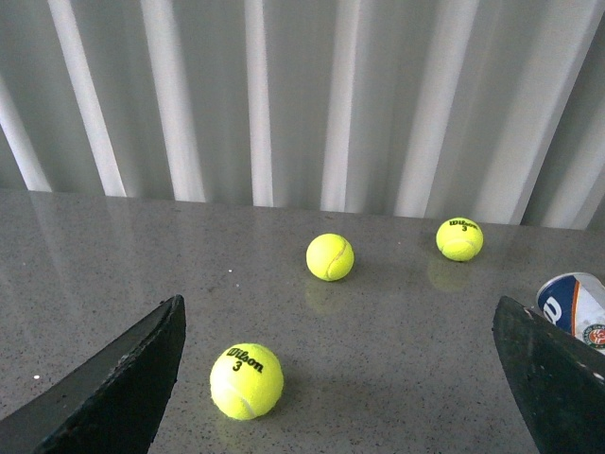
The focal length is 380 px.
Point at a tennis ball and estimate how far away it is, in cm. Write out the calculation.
Position in the image: (246, 380)
Edges: (247, 343), (247, 420)
Span in pixels = 420 - 343 = 77 px
Actual span ≈ 6.6 cm
Depth = focal length × actual span / span in pixels = 380 × 6.6 / 77 = 32.6 cm
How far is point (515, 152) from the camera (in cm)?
64.1
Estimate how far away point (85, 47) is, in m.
0.580
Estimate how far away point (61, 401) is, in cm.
6.3
